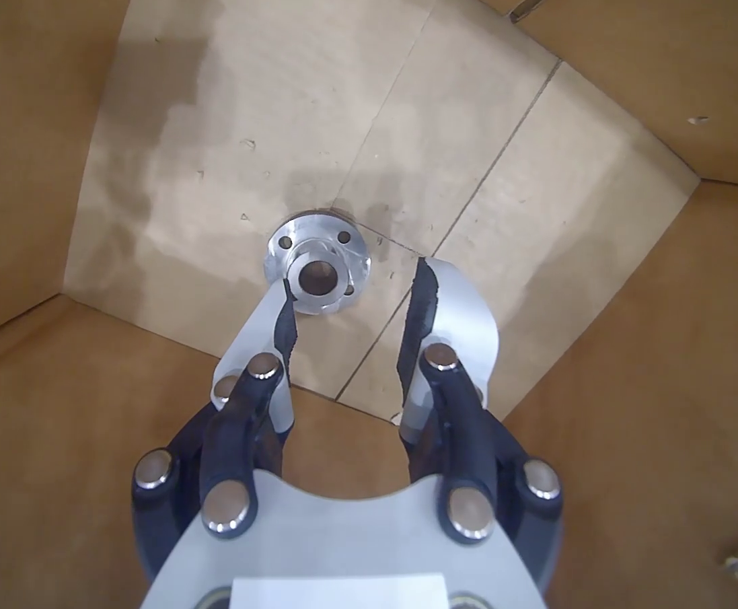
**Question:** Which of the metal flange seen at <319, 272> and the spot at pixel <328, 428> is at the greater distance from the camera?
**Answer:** The spot at pixel <328, 428>

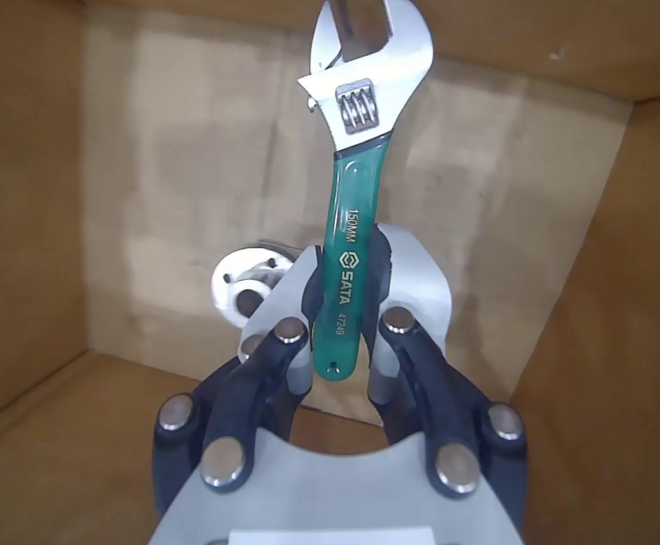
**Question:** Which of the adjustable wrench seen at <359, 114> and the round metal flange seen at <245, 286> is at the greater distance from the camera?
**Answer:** The round metal flange

